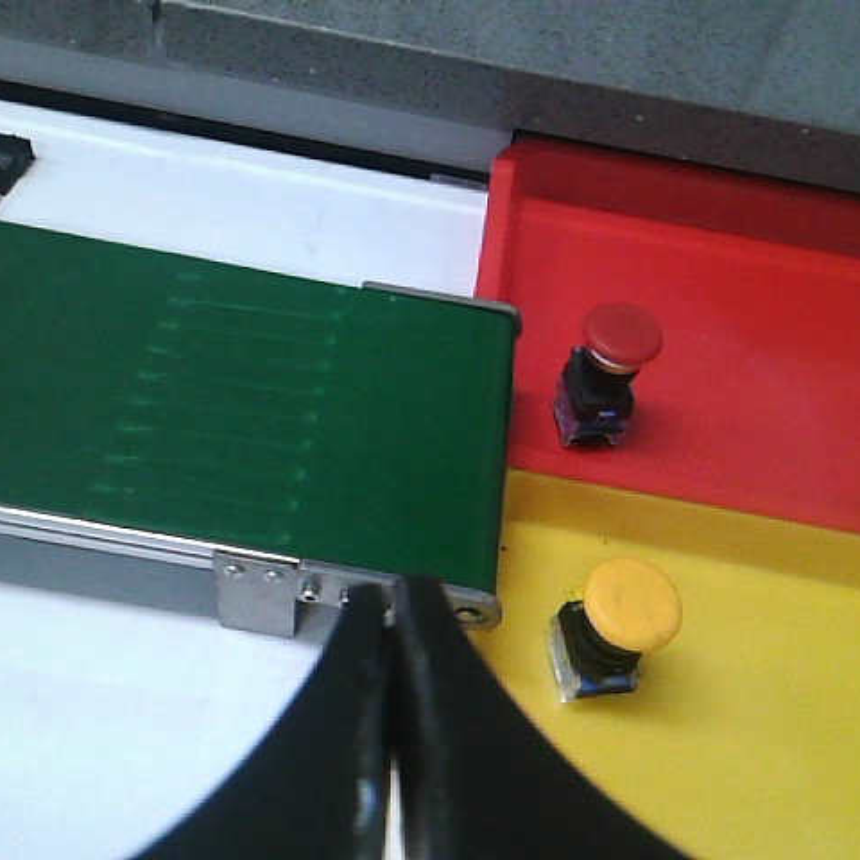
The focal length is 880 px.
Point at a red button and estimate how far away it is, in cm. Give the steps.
Location: (620, 339)
Endpoints: (583, 337), (662, 337)
Apparent size = 662 - 583 = 79 px
Real size ≈ 3.7 cm
Distance from the camera = focal length * real size / apparent size = 880 * 3.7 / 79 = 41.2 cm
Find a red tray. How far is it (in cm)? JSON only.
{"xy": [773, 269], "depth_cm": 56.3}
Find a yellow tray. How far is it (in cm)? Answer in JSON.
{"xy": [791, 773], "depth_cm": 37.7}
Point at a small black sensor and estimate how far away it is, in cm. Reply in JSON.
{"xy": [4, 160], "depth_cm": 54.1}
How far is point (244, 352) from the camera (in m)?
0.395
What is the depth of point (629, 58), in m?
0.521
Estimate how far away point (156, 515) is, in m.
0.344
